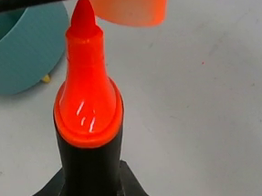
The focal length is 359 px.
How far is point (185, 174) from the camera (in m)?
0.318
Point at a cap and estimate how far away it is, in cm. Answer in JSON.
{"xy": [135, 3], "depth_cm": 7.2}
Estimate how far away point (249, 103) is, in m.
0.322
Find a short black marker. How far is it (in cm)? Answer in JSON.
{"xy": [89, 181], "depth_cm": 9.8}
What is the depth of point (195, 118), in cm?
33.4
